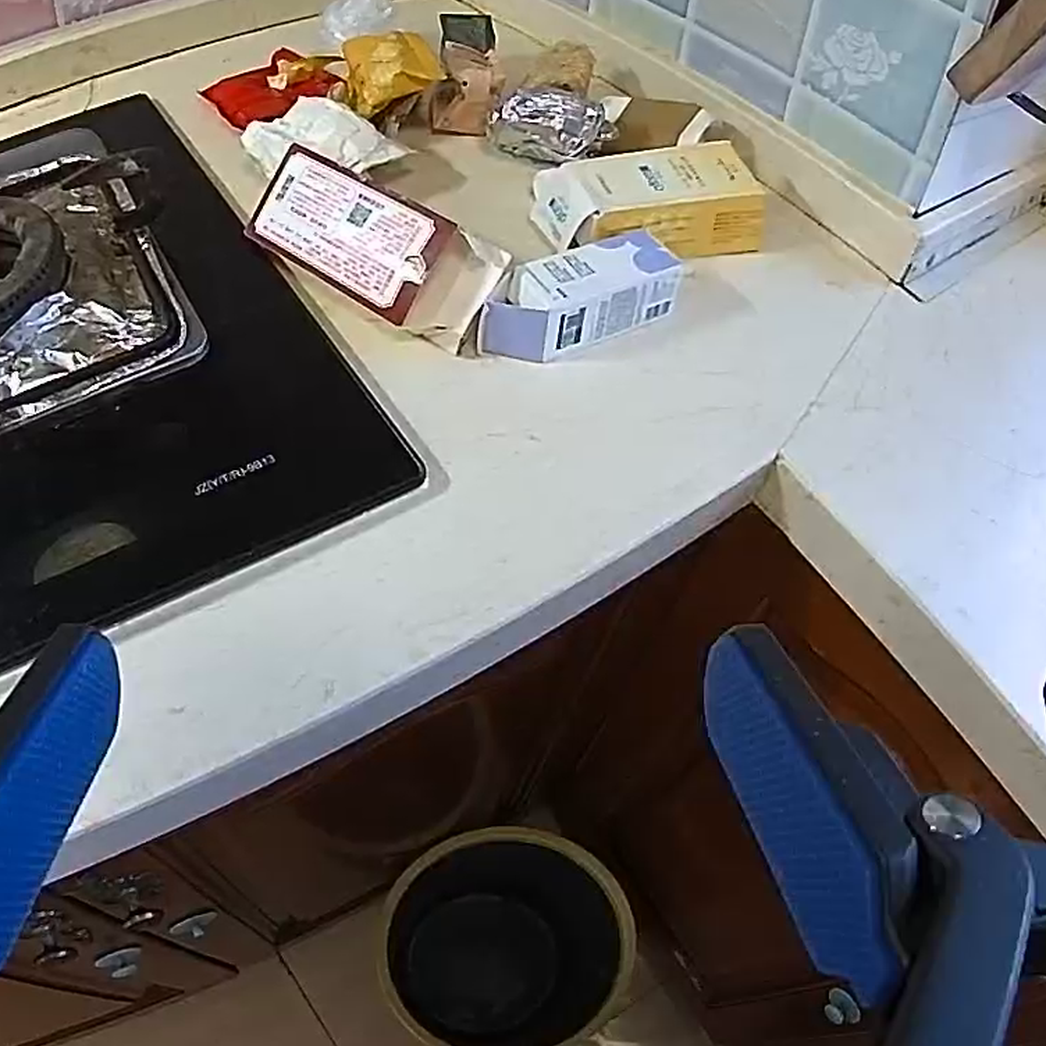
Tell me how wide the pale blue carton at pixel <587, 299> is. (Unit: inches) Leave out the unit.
1.9
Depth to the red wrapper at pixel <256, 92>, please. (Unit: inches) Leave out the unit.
22.9
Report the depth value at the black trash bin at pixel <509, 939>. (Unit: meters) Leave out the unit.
0.835
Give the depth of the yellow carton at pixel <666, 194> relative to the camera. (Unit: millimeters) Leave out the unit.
456
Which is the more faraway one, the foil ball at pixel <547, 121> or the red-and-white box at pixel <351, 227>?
foil ball
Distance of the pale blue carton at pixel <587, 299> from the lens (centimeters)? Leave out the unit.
40.6
